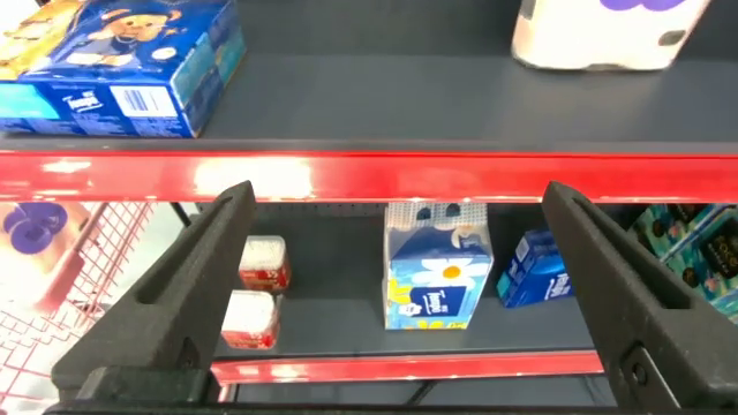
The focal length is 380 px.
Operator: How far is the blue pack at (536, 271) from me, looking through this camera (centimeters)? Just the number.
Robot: 58
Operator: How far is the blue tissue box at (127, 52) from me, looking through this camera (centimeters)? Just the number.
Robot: 27
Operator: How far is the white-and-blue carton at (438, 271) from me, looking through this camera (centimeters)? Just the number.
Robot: 50
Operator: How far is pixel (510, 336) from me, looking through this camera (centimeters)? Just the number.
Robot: 62
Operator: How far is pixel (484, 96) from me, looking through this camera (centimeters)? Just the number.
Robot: 34
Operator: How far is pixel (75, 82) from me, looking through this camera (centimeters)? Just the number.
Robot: 25
